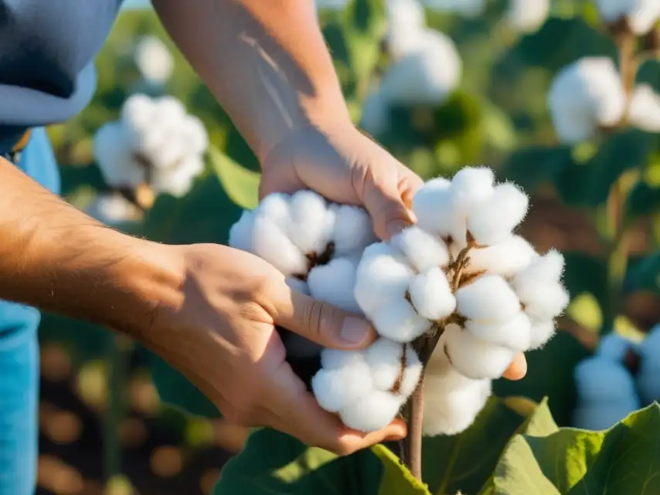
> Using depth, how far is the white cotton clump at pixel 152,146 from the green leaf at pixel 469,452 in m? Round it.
0.54
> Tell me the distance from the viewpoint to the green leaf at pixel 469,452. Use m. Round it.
0.90
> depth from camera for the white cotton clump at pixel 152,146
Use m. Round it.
1.34
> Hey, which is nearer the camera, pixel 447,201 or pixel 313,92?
pixel 447,201
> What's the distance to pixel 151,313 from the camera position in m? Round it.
0.77
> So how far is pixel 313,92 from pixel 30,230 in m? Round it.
0.20
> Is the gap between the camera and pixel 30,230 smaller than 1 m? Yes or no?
yes
